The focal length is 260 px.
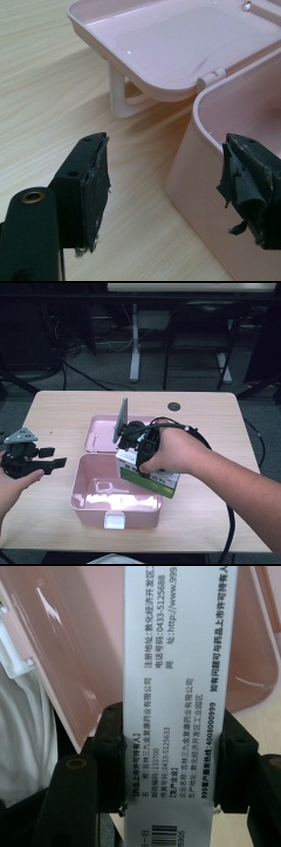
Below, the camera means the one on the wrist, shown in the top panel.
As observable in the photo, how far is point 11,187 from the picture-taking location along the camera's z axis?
0.247 metres

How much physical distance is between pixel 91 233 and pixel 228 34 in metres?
0.245

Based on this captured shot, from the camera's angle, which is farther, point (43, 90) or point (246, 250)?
point (43, 90)

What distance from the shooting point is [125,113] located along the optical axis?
11.46 inches

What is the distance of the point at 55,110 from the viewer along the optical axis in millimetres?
299

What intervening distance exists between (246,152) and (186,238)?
0.563ft

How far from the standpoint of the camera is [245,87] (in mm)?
201

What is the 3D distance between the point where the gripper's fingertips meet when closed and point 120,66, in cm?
10.9

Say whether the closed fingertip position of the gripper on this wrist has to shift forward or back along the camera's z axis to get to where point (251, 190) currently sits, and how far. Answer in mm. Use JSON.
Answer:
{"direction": "back", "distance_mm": 34}

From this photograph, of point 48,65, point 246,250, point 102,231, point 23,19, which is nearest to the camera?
point 246,250

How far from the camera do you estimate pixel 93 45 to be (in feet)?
0.727

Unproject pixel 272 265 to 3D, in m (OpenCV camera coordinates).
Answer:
(0.084, 0.079, 0.159)

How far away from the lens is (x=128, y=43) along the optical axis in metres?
0.237

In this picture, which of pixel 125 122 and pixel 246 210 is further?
pixel 125 122

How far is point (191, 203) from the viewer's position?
21.3 centimetres

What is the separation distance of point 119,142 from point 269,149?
6.93 inches

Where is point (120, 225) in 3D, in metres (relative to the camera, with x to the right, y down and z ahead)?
(-0.018, 0.079, 0.237)

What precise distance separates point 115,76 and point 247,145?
160 mm

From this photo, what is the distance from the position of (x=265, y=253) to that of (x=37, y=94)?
28.4 cm

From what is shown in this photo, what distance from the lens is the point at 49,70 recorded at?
1.088 feet

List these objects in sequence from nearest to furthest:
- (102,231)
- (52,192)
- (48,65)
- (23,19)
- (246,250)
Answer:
1. (52,192)
2. (246,250)
3. (102,231)
4. (48,65)
5. (23,19)

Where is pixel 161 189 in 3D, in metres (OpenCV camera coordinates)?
(0.021, 0.050, 0.259)

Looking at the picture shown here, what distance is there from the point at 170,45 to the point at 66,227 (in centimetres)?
20.8

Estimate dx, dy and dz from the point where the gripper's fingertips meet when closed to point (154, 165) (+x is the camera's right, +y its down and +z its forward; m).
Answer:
(0.003, 0.019, 0.159)

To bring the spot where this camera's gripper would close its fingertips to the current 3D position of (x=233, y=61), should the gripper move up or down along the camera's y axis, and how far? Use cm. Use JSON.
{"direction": "up", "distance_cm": 6.8}

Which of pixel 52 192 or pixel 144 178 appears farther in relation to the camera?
pixel 144 178

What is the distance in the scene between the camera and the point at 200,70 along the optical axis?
204mm
